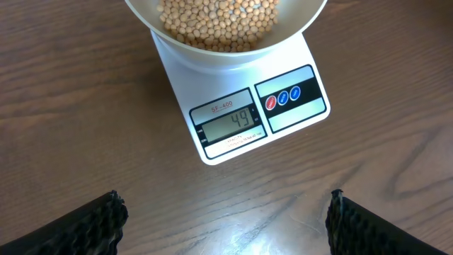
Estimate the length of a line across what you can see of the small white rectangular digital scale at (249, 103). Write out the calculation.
Actual size ≈ 15.2 cm
Edge pixels: (178, 100), (308, 49)
Size in the image = sqrt((308 - 178)^2 + (100 - 49)^2) = 140 px
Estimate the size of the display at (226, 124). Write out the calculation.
Actual size ≈ 5.2 cm
Edge pixels: (204, 133), (250, 116)
Size in the image = sqrt((250 - 204)^2 + (133 - 116)^2) = 49 px
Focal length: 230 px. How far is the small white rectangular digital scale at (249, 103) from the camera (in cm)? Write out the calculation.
Depth = focal length * actual size / size in the image = 230 * 15.2 / 140 = 25.0 cm
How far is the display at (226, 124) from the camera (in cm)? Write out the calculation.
Depth = focal length * actual size / size in the image = 230 * 5.2 / 49 = 24.4 cm
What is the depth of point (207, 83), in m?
0.240
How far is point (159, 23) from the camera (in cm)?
20.7
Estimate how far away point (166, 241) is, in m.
0.246
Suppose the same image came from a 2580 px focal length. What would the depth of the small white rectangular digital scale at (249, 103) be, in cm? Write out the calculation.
Depth = focal length * actual size / size in the image = 2580 * 15.2 / 140 = 280.1 cm
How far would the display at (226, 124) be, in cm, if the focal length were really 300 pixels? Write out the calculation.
Depth = focal length * actual size / size in the image = 300 * 5.2 / 49 = 31.8 cm
